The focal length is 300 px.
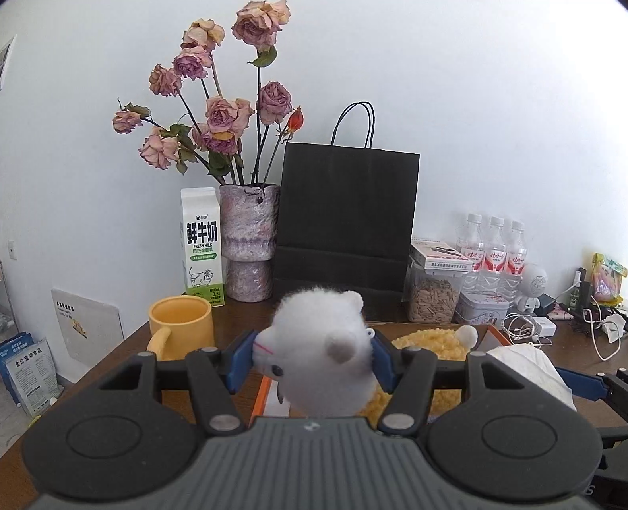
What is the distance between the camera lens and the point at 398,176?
1.654 feet

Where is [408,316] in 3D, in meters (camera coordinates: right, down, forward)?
(0.192, 0.125, 0.575)

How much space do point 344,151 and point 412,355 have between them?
1.576ft

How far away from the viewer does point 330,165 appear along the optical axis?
528mm

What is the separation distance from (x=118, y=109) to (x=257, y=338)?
2.874ft

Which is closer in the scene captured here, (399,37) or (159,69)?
(159,69)

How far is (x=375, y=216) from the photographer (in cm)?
53.0

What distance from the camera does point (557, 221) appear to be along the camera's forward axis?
22.54 inches

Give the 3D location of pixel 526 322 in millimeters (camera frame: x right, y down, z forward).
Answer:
(467, 144, 518)

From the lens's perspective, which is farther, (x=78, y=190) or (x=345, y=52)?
(x=78, y=190)

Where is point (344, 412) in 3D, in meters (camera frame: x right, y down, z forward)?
(0.015, 0.076, 0.128)

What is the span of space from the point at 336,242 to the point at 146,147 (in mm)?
383

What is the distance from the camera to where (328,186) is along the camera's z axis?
21.06 inches

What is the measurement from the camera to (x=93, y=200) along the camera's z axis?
2.357 feet

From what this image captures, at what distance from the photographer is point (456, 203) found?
60.5 cm

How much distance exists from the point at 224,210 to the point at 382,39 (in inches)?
20.62

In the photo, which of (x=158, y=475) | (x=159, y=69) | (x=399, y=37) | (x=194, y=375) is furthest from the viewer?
(x=399, y=37)

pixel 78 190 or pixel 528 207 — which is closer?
pixel 528 207

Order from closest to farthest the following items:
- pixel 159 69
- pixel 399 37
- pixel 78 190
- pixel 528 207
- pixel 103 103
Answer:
pixel 159 69 → pixel 399 37 → pixel 528 207 → pixel 103 103 → pixel 78 190

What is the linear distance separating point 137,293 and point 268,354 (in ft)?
2.68

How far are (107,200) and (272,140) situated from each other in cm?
53.3

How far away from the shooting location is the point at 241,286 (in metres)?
0.60

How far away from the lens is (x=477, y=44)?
0.50 meters
